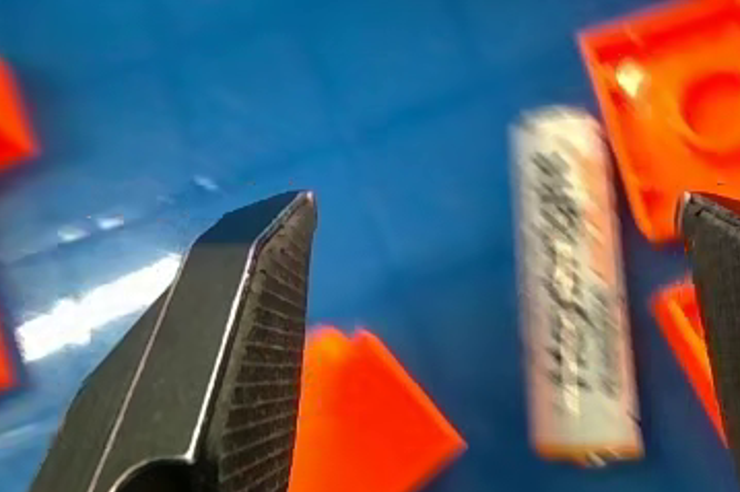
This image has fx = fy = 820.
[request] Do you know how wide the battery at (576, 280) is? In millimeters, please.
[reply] 16 mm
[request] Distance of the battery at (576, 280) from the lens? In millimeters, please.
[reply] 117 mm
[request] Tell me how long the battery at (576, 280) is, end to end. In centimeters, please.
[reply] 5.3 cm
